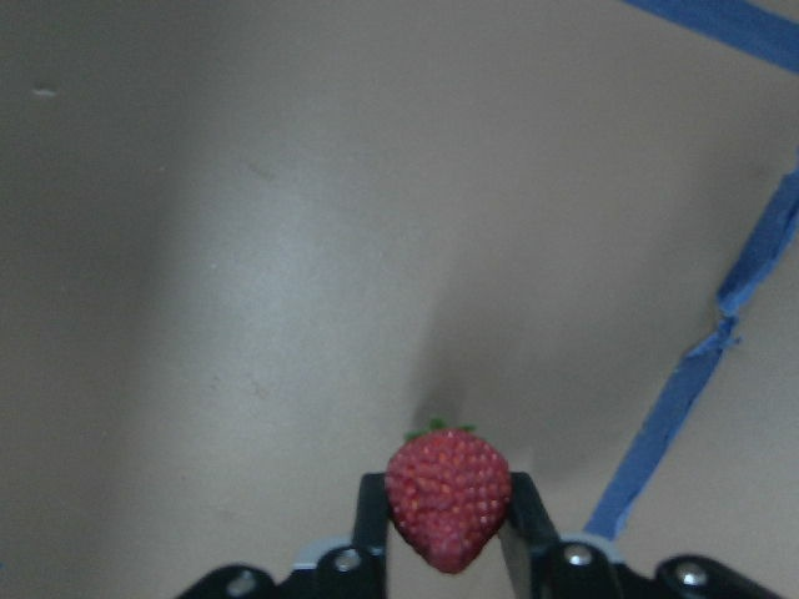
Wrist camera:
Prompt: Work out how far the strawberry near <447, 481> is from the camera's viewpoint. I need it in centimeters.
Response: Estimated at 13.4 centimeters.

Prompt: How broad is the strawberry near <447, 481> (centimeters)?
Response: Somewhere near 2.9 centimeters.

